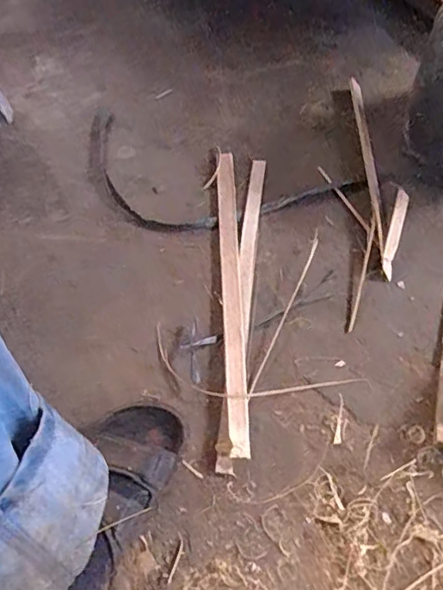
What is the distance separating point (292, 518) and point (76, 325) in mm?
343

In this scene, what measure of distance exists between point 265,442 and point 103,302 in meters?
0.269

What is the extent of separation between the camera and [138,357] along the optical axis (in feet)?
2.080

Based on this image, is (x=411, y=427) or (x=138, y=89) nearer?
(x=411, y=427)

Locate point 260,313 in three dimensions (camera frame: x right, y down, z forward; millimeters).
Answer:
(47, 22, 650)

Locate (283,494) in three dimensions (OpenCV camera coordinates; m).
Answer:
(0.067, 0.214, 0.567)

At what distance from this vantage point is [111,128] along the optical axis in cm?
79.5

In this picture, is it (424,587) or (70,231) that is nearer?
(424,587)

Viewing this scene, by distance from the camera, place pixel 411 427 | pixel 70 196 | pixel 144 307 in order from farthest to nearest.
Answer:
pixel 70 196 > pixel 144 307 > pixel 411 427

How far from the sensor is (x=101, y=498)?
456 mm

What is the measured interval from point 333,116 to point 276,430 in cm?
46.2

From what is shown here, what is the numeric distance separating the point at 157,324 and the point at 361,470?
0.948 feet

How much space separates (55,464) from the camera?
0.404m

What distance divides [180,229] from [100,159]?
170 mm

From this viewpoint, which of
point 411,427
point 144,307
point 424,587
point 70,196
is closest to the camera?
point 424,587

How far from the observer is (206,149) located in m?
0.755

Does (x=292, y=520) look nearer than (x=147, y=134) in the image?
Yes

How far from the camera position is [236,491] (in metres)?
0.566

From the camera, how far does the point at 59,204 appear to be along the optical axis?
0.746 meters

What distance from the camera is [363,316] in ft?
2.135

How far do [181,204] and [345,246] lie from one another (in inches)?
8.89

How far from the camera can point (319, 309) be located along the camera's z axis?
0.652m

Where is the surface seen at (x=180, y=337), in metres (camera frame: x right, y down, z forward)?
(-0.049, 0.051, 0.642)
